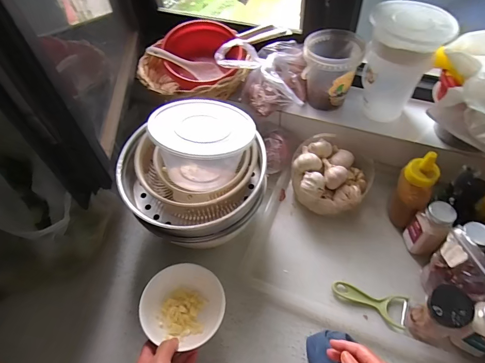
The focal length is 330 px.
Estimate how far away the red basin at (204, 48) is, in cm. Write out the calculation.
Edge pixels: (162, 48), (242, 49)
Actual size: about 18.1 cm
Size in pixels = sqrt((242 - 162)^2 + (49 - 48)^2) = 80 px
Distance = focal length * actual size / size in pixels = 330 * 18.1 / 80 = 74.7 cm
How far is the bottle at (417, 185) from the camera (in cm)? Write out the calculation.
Edge pixels: (431, 151), (398, 229)
Actual size: about 15.7 cm
Size in pixels = sqrt((431 - 398)^2 + (229 - 151)^2) = 85 px
Distance = focal length * actual size / size in pixels = 330 * 15.7 / 85 = 61.0 cm
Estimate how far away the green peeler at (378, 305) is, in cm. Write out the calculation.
Edge pixels: (332, 291), (407, 309)
Actual size: about 13.6 cm
Size in pixels = sqrt((407 - 332)^2 + (309 - 291)^2) = 77 px
Distance = focal length * actual size / size in pixels = 330 * 13.6 / 77 = 58.3 cm
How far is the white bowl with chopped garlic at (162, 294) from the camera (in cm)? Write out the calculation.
Edge pixels: (181, 263), (181, 351)
Actual size: about 14.0 cm
Size in pixels = 351 - 263 = 88 px
Distance = focal length * actual size / size in pixels = 330 * 14.0 / 88 = 52.5 cm
